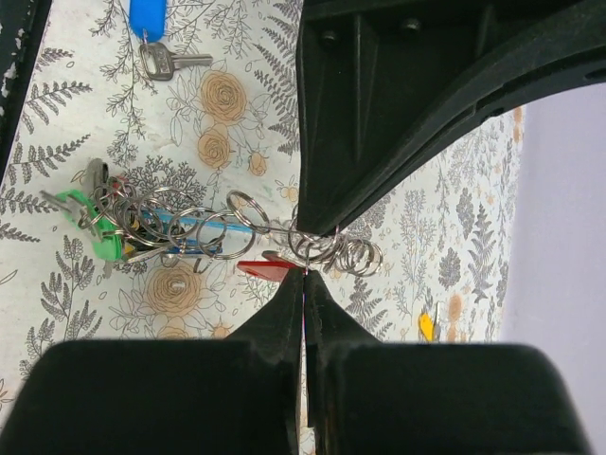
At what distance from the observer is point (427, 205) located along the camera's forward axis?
471mm

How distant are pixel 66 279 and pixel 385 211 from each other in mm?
308

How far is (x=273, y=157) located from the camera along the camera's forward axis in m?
0.31

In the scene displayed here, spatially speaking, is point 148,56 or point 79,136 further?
point 148,56

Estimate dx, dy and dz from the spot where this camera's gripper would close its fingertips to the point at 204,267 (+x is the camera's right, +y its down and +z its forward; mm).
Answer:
(-75, 8, 125)

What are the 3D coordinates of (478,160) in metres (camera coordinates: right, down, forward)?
(0.262, -0.108, 0.561)

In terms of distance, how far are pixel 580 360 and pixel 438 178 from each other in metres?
0.38

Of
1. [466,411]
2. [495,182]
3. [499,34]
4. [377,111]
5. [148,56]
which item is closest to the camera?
[466,411]

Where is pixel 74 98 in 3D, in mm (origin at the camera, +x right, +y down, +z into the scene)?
(-137, -79, 216)

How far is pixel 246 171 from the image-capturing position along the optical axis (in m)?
0.30

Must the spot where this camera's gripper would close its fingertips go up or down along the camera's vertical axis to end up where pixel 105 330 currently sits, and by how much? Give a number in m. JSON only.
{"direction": "down", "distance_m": 0.044}

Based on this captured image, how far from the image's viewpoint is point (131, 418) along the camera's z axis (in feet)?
0.10

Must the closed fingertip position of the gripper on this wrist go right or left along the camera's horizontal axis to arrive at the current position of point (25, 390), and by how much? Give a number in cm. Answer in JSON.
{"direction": "left", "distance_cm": 2.4}

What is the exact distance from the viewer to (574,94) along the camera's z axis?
2.131 ft

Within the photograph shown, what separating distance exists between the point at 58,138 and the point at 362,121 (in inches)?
7.21

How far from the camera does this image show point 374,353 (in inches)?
1.32

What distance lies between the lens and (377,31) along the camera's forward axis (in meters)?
0.12

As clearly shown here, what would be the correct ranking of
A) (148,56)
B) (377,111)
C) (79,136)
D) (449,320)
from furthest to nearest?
(449,320)
(148,56)
(79,136)
(377,111)

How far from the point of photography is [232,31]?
28.3cm

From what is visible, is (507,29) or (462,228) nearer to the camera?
(507,29)

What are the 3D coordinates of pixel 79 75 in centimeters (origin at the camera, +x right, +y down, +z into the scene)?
(-13.5, -9.3, 21.8)

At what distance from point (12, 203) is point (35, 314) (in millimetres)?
63

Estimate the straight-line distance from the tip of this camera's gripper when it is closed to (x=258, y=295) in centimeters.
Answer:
16.6

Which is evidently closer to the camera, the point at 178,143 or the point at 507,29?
the point at 507,29

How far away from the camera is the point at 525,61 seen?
10.2 centimetres

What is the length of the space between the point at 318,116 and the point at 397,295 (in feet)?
1.09

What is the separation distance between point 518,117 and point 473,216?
24.6 cm
